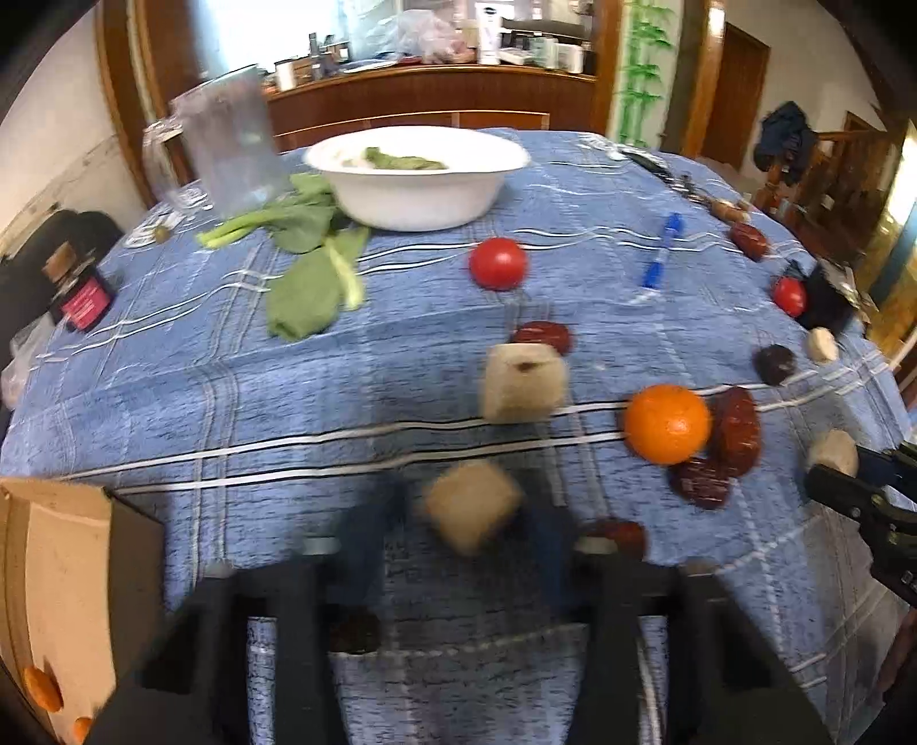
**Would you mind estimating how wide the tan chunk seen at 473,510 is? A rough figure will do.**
3 centimetres.

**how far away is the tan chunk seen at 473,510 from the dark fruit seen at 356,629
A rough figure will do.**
6 centimetres.

